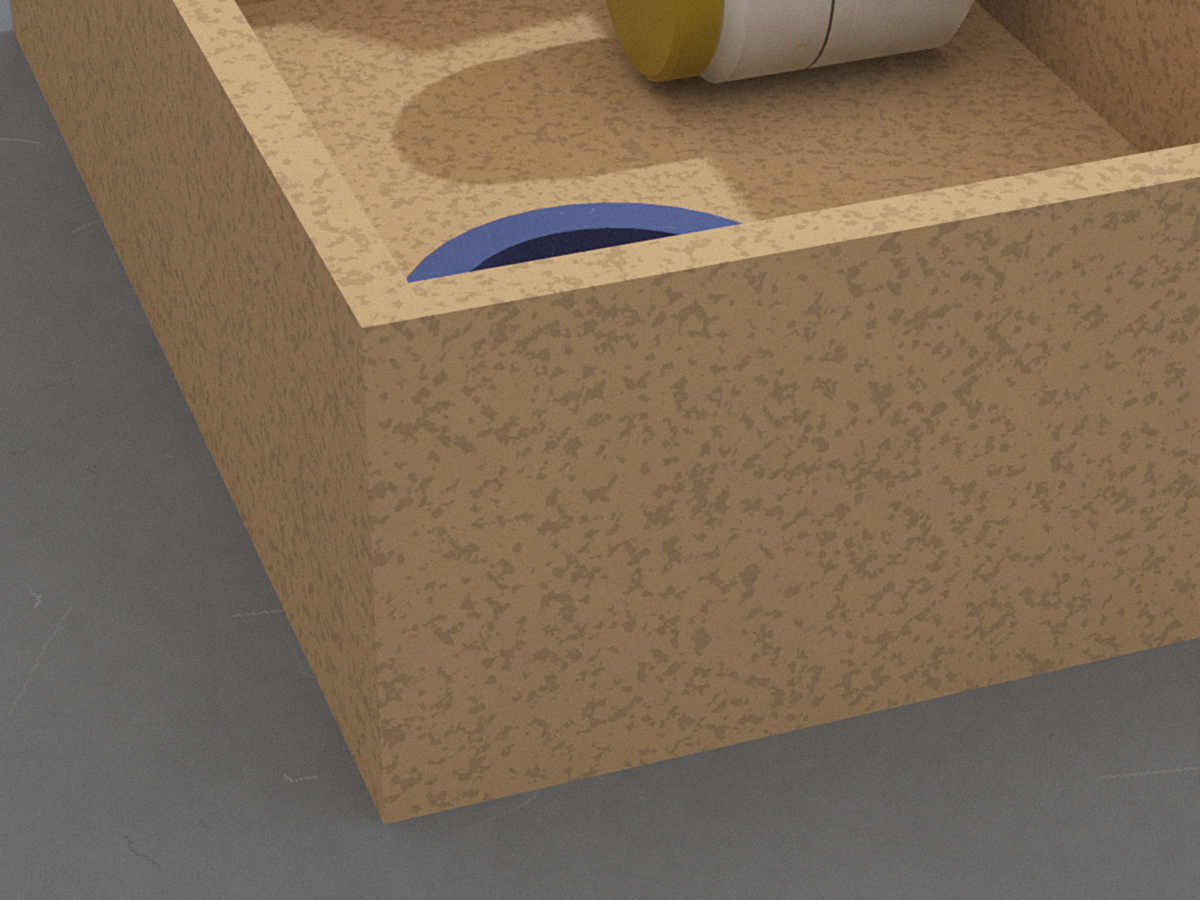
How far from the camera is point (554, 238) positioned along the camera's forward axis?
0.73m

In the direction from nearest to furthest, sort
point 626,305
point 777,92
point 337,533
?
point 626,305 < point 337,533 < point 777,92

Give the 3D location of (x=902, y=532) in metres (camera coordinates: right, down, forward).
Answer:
(0.063, 0.017, 0.643)

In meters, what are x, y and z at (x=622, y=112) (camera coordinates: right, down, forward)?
(0.007, -0.099, 0.898)

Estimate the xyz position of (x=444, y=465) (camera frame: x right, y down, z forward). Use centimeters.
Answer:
(-3.0, 0.3, 59.3)

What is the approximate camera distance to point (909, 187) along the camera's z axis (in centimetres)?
86.0

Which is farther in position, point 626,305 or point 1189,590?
point 1189,590

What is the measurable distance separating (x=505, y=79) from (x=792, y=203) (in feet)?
0.37

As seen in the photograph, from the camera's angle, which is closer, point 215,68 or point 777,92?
point 215,68

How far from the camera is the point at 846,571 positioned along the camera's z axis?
2.110ft

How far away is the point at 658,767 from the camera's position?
651mm

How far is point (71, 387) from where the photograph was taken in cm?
77.6

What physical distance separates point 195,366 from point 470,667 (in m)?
0.16

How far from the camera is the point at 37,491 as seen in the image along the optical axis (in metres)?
0.74

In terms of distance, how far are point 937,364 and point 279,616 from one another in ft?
0.55

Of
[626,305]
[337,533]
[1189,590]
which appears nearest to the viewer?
[626,305]

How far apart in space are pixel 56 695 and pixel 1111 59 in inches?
14.93

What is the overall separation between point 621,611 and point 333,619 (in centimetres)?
6.3

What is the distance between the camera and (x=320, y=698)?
0.67 metres

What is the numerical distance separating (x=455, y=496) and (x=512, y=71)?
34.5 centimetres

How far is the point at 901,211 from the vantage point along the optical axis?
0.61m

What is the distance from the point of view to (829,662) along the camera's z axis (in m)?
0.66

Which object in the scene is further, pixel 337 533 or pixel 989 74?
pixel 989 74
